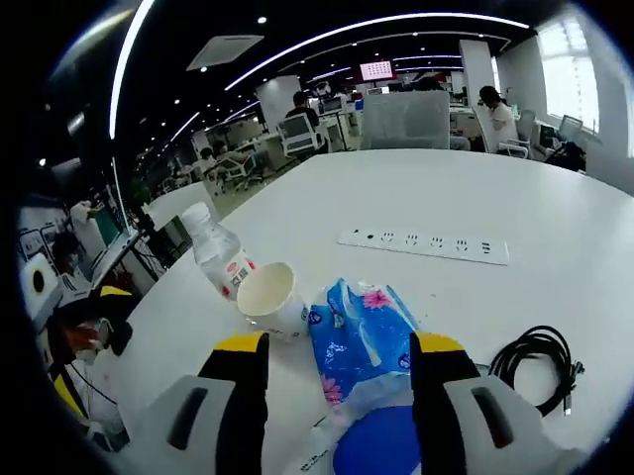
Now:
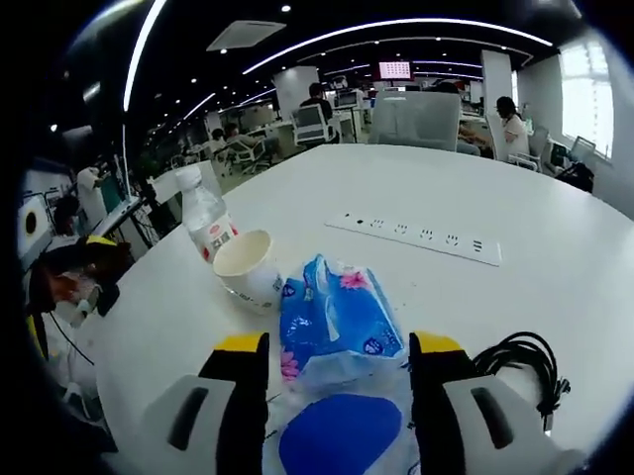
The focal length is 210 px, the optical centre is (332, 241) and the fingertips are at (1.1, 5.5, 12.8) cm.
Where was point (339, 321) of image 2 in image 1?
[373, 342]
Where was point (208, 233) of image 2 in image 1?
[226, 271]
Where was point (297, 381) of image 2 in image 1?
[343, 404]
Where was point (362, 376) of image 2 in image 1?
[401, 391]
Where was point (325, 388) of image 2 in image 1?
[369, 407]
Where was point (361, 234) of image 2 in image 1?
[373, 249]
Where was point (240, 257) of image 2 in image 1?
[264, 293]
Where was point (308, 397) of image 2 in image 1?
[354, 417]
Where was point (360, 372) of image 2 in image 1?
[398, 386]
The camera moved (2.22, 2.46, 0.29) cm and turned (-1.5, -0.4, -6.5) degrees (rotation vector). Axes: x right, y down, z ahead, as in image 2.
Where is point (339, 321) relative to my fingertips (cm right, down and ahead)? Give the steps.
Match in image 1: (373, 342)
Lens distortion: too large to triangulate
Estimated depth ≈ 16.9 cm
Right of the camera ≈ 0.6 cm
Down from the camera ≈ 6.7 cm
From the fingertips = (right, down, depth) − fingertips = (0.6, 6.7, 16.9) − (1.1, 5.5, 12.8) = (-0.5, 1.2, 4.1) cm
Would closing now pinch that exact spot? no
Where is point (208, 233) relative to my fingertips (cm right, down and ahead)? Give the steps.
Match in image 1: (226, 271)
Lens distortion: too large to triangulate
Estimated depth ≈ 21.5 cm
Right of the camera ≈ -14.5 cm
Down from the camera ≈ -1.0 cm
From the fingertips = (right, down, depth) − fingertips = (-14.5, -1.0, 21.5) − (1.1, 5.5, 12.8) = (-15.6, -6.5, 8.7) cm
Would closing now pinch that exact spot? no
